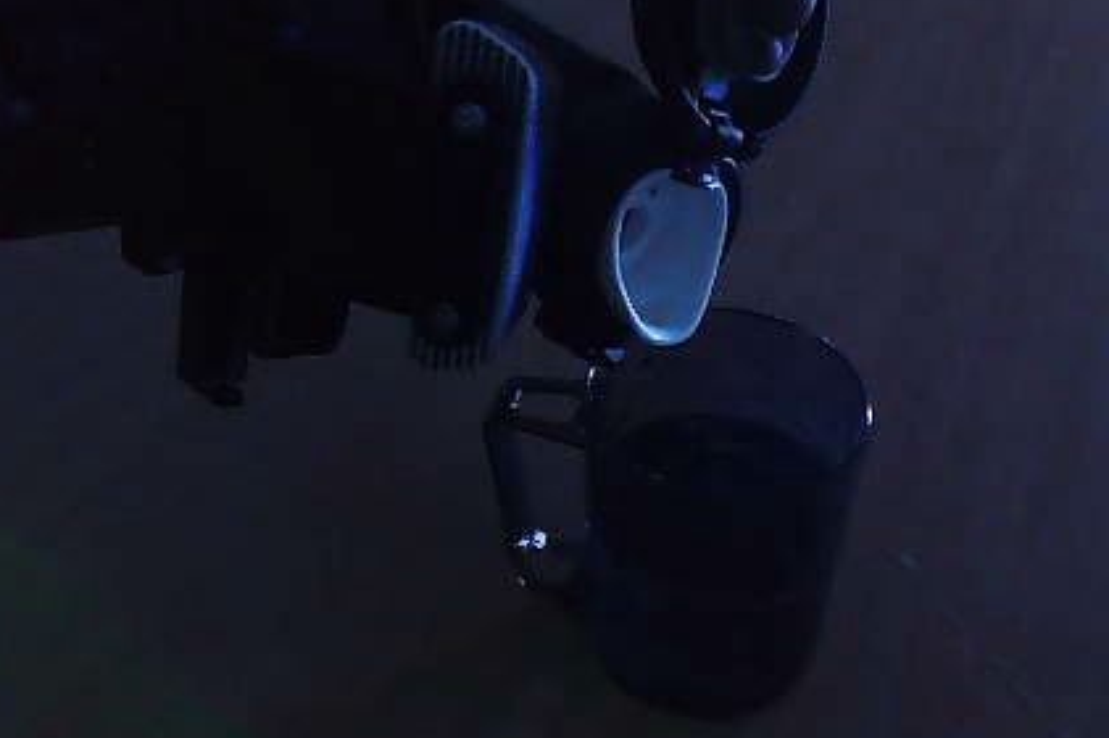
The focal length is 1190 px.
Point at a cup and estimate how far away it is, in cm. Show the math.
Pixel: (720, 441)
Endpoints: (615, 679), (707, 316)
Size in the image = sqrt((707 - 615)^2 + (679 - 316)^2) = 374 px
Actual size: about 11.2 cm
Distance from the camera = focal length * actual size / size in the image = 1190 * 11.2 / 374 = 35.6 cm
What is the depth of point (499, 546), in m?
0.408
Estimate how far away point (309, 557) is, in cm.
40.3
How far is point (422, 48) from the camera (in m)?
0.260
